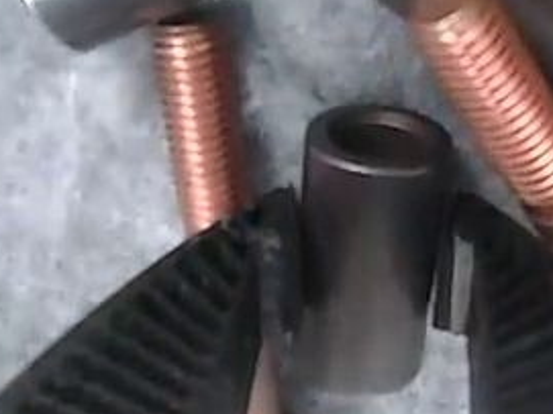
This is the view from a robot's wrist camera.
Could a parallel gripper set to 1.2in close around the short dark sleeve?
Options: No | Yes
Yes

Give the true size of the short dark sleeve along its longest axis.
Options: 0.3in | 0.5in | 1.4in | 0.9in
1.4in

